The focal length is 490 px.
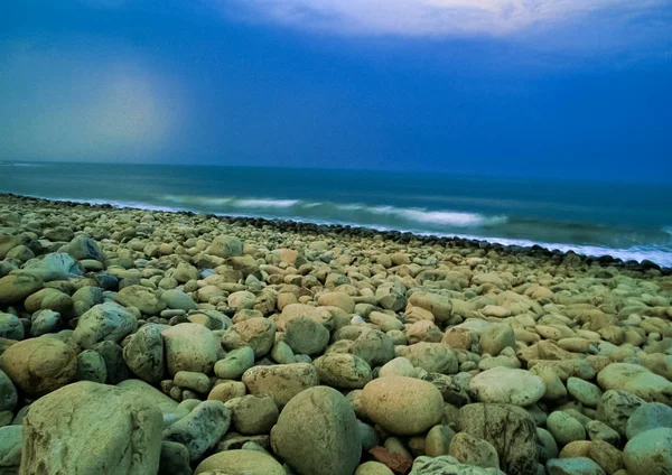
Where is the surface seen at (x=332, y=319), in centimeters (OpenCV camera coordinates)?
(-2, 48, 281)

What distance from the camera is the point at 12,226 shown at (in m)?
4.91

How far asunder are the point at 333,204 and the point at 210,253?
14.3m

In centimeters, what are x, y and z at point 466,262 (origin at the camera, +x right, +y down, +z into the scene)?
(194, 37, 720)

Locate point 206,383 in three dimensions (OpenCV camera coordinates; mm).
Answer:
(-546, 617, 2049)

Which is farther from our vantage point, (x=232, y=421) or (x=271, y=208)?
(x=271, y=208)

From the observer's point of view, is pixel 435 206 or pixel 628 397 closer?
pixel 628 397

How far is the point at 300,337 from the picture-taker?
2.54 metres

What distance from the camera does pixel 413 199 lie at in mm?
25094

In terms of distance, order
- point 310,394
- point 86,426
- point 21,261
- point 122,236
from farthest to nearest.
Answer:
point 122,236
point 21,261
point 310,394
point 86,426

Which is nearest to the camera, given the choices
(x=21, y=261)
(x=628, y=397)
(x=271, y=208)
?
(x=628, y=397)

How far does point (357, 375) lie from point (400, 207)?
53.5ft

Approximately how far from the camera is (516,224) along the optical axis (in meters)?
15.1

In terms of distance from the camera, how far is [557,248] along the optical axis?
429 inches

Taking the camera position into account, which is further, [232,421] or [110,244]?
[110,244]

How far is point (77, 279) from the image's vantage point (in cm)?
285

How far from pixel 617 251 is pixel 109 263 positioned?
1091 cm

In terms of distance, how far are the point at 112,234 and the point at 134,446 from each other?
4.89 metres

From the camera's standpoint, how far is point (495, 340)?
287 centimetres

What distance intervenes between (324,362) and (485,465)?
31.8 inches

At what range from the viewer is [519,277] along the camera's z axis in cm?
592

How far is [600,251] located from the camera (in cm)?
1093

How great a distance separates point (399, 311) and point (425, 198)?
23.3 m
